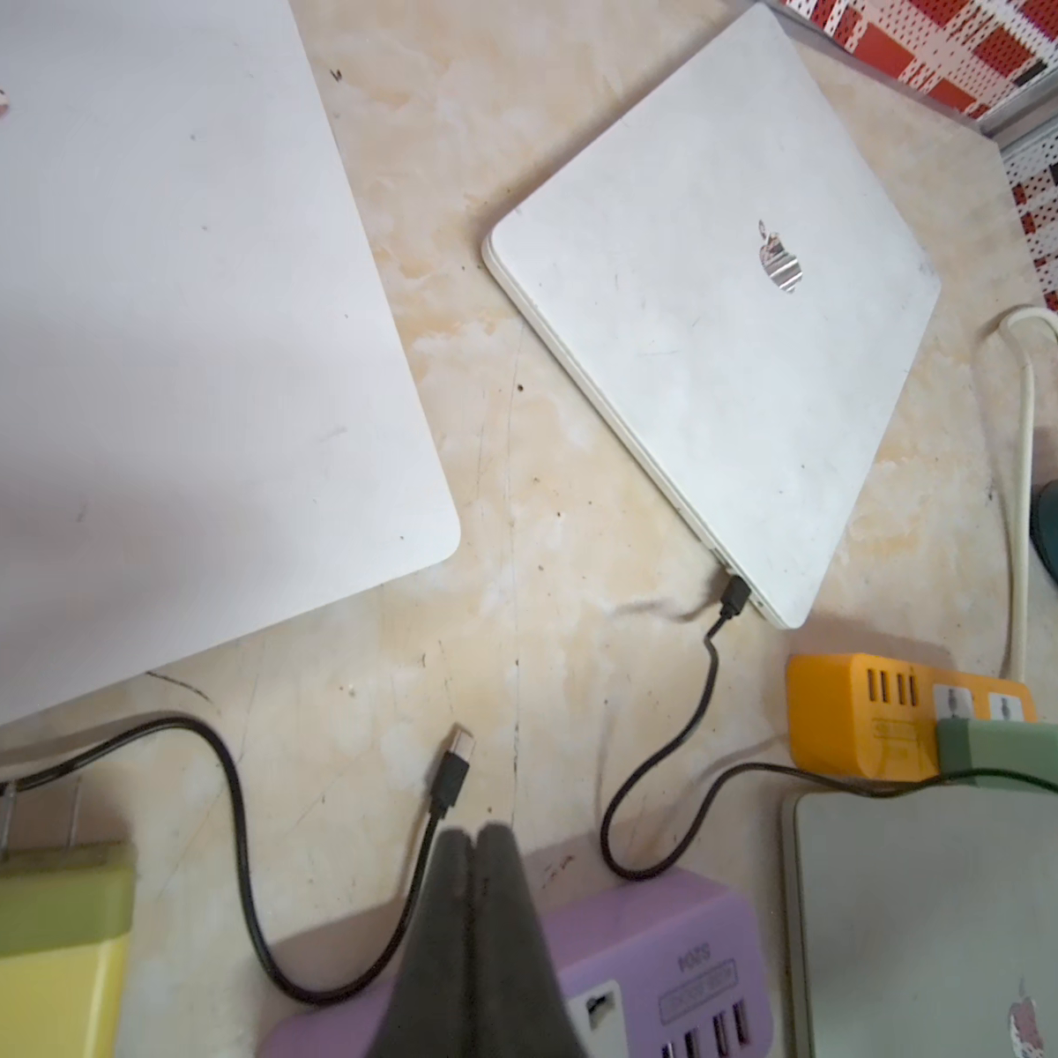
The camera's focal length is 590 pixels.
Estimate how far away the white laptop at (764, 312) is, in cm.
29.7
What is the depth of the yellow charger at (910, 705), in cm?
25.0
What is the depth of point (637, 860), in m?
0.221
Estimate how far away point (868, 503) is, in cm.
33.8
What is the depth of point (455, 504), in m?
0.215
